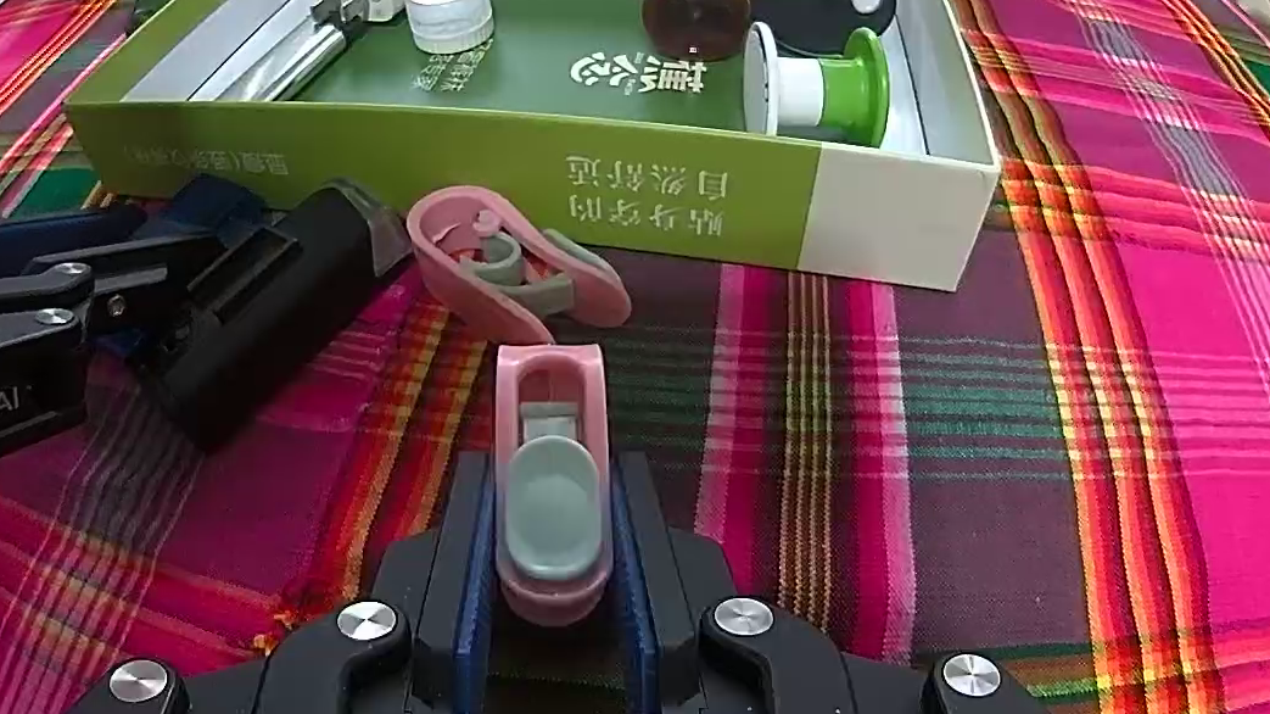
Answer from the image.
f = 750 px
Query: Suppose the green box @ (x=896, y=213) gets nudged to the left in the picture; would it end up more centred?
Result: Yes
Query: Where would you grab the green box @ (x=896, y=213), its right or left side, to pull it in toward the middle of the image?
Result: Left
